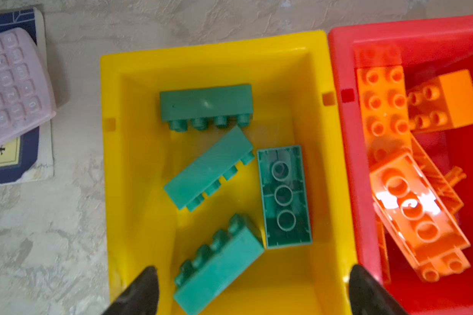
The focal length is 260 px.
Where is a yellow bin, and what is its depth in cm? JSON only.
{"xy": [283, 308], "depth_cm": 16.9}
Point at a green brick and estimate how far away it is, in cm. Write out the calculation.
Location: (222, 260)
Edges: (200, 247), (232, 282)
Size in pixels = √((232 − 200)² + (282 − 247)²) = 47 px
Actual size ≈ 3.3 cm
Distance = focal length × actual size ÷ size in pixels = 260 × 3.3 ÷ 47 = 18.3 cm
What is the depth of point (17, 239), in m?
0.201
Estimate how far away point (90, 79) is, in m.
0.211
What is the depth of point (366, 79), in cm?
16.9
